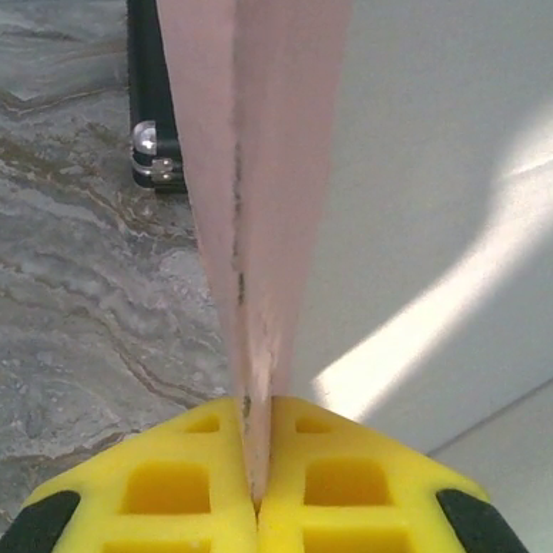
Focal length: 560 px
1. Distance of the black case seen at column 156, row 150 from the gripper fingertips?
[A] 96.8 cm
[B] 52.2 cm
[C] 28.1 cm
[D] 179.6 cm
C
